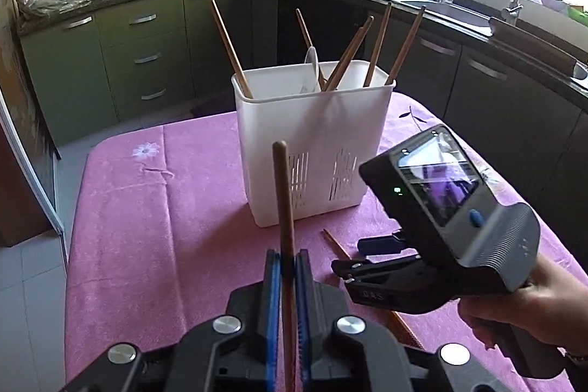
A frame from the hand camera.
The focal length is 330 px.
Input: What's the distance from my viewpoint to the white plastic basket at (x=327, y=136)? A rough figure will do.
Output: Its depth is about 30 centimeters.
